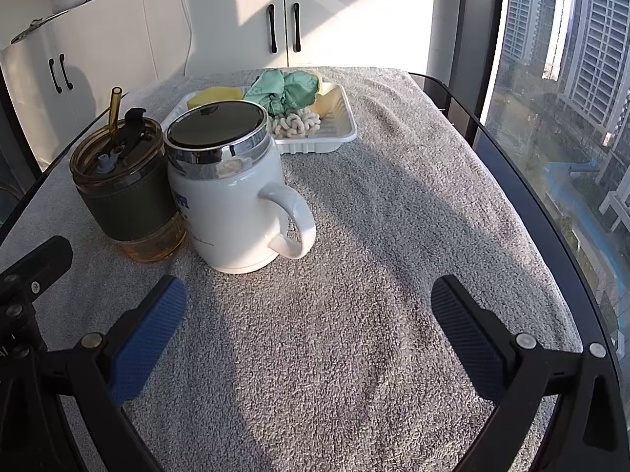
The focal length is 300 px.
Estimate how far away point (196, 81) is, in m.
0.629
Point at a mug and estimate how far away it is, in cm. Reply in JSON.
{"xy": [233, 205], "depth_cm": 19.4}
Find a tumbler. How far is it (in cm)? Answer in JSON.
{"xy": [131, 190], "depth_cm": 19.2}
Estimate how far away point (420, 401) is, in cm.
15.3
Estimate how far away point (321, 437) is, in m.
0.140
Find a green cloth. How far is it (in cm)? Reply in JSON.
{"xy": [287, 93], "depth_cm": 37.7}
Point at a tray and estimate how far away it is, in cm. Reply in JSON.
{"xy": [331, 139], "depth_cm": 34.2}
